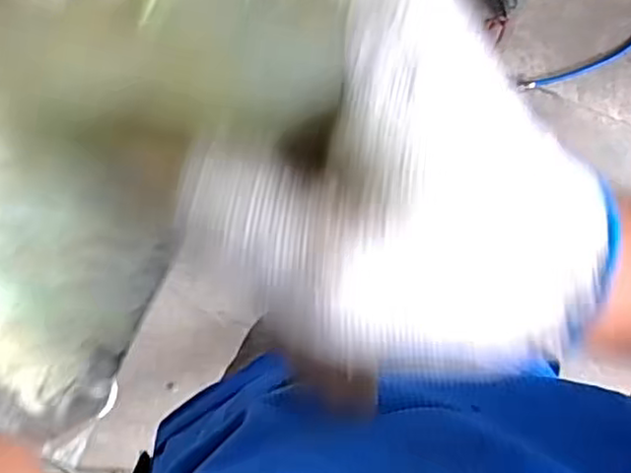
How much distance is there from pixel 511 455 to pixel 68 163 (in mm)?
208

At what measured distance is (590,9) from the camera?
129.1 cm

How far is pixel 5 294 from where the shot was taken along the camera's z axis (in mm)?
167

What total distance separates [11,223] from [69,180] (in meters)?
0.02

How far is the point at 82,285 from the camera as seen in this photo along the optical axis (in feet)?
0.61

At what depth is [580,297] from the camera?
0.16m

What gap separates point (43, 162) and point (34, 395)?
60 mm

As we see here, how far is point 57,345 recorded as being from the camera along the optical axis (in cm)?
17.9

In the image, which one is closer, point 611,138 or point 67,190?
point 67,190

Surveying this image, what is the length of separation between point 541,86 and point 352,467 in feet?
3.89

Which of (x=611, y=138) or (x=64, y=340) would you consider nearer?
(x=64, y=340)

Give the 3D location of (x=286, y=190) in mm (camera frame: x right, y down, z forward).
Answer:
(-6, -9, 132)

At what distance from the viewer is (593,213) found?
0.16 m

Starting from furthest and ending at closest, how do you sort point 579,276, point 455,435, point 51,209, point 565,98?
1. point 565,98
2. point 455,435
3. point 51,209
4. point 579,276

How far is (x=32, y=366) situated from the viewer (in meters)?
0.17

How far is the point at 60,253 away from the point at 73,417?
44 mm

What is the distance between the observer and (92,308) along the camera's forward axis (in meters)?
0.19

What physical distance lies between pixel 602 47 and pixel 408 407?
118.8 cm

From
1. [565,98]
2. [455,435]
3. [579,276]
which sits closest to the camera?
[579,276]

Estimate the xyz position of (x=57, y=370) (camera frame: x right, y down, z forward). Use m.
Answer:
(-0.068, 0.035, 0.179)

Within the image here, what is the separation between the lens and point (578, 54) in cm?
128.7

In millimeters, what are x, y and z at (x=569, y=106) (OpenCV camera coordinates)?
(520, -266, 1303)

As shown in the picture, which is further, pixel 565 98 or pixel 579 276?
pixel 565 98
